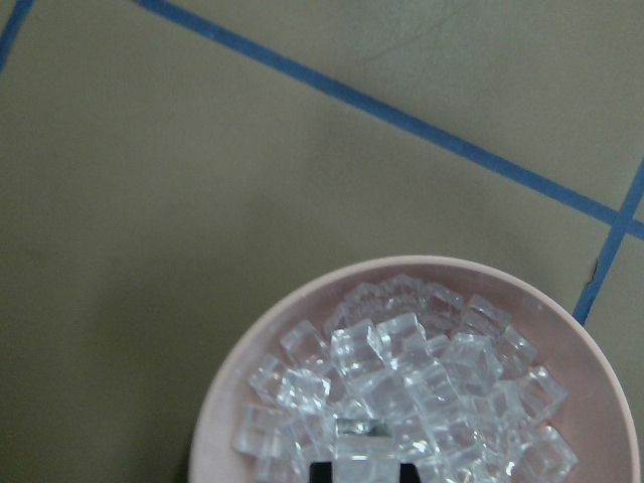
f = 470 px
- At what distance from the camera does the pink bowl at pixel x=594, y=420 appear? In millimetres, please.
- Close to 227 mm.
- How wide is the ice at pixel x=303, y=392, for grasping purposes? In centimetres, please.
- roughly 2.5 cm
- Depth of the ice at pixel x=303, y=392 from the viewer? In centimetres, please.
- The depth is 24.0 cm.
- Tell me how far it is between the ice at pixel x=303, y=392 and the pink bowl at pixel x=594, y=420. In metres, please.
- It's about 0.144 m.
